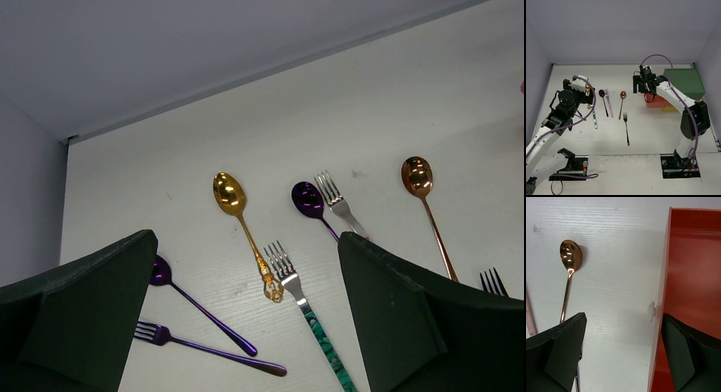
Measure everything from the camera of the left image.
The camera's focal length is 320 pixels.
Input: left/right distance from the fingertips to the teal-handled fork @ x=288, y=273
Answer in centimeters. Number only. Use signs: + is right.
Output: +4
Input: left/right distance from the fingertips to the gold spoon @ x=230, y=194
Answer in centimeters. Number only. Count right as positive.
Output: -4
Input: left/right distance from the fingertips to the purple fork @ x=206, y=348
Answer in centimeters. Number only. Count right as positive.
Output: -6
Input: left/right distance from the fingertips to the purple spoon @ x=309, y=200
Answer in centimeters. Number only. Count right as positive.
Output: +7
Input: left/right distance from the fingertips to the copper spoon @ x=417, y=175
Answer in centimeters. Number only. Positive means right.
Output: +21
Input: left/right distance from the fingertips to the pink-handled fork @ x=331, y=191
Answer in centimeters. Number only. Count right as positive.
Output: +11
